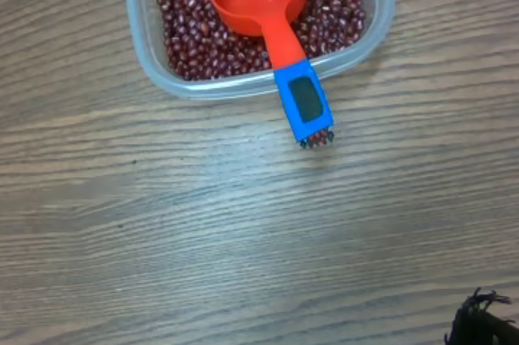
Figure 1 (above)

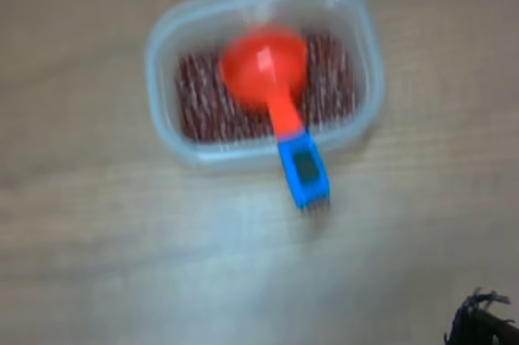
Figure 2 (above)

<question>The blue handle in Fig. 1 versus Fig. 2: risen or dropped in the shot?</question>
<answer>risen</answer>
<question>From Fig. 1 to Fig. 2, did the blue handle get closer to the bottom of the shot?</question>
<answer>yes</answer>
